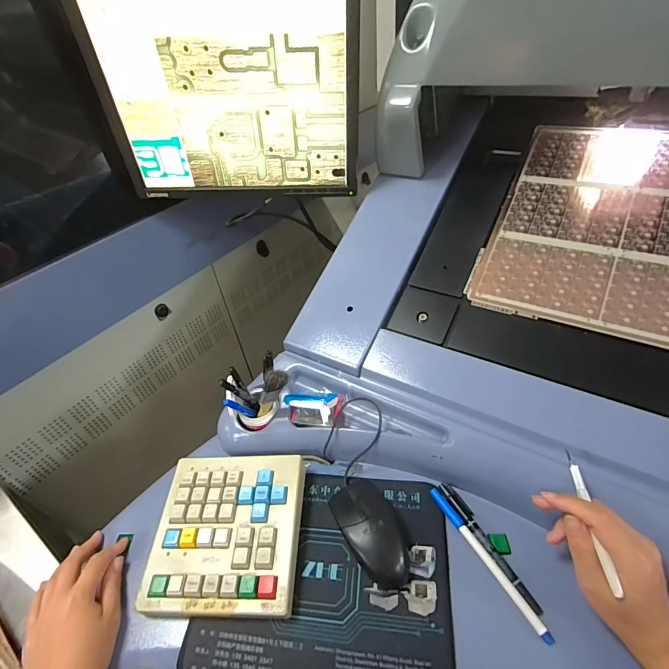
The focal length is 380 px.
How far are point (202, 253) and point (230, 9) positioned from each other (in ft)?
1.480

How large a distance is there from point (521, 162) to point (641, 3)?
3.157 feet

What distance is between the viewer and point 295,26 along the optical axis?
49.2 cm

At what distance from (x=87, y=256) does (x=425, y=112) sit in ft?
2.032

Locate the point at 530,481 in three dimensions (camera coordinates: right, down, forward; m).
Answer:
(0.209, 0.156, 0.405)

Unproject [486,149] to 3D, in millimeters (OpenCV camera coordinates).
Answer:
(244, -297, 610)

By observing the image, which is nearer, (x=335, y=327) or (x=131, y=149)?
(x=335, y=327)

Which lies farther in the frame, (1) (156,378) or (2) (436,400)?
(1) (156,378)

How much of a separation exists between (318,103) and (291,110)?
0.041 m

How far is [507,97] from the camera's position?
2.115 ft

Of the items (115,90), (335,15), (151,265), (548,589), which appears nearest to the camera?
(548,589)

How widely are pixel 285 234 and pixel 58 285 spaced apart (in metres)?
0.622

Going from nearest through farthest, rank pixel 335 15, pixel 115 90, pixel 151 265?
pixel 335 15
pixel 115 90
pixel 151 265

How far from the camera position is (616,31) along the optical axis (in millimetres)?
1092

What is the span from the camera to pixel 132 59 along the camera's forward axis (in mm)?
525

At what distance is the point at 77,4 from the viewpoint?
1.595ft

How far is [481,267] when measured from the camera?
0.520 metres

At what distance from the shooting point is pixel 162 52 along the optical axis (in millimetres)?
516

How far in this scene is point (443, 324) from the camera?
19.72 inches

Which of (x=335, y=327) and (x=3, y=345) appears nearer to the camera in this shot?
(x=335, y=327)

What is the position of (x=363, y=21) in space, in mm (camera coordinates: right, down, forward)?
(80, -872, 1061)

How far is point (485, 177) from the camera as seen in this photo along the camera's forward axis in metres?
0.587

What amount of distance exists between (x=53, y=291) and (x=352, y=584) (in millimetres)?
642
